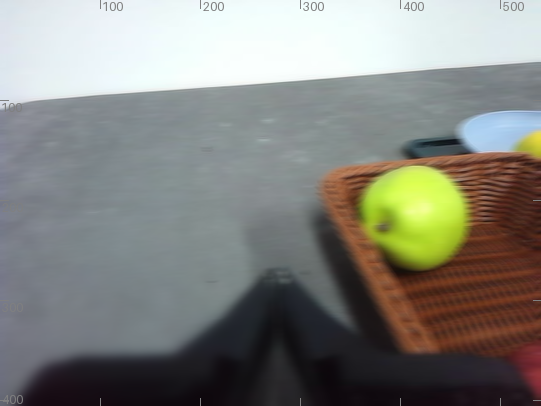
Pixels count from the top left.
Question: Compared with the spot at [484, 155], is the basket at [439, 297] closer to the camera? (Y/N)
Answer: Y

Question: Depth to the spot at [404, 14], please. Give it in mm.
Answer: 735

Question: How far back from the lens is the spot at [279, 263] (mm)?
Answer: 318

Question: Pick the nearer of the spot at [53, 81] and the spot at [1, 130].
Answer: spot at [1, 130]

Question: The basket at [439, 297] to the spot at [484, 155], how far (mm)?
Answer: 141

